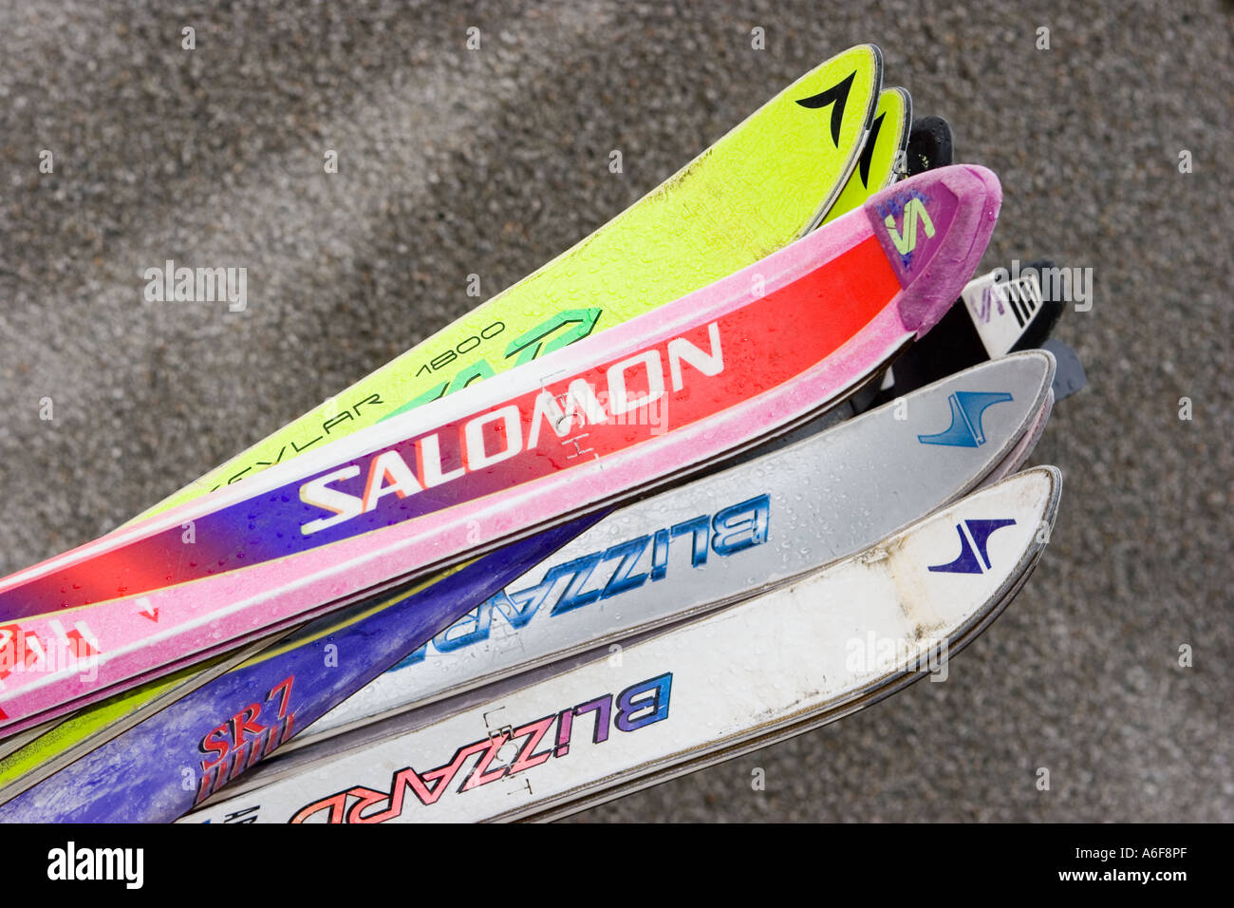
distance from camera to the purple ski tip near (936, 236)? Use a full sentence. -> The depth of the purple ski tip near (936, 236) is 53.3 cm.
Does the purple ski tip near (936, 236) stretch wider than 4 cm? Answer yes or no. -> yes
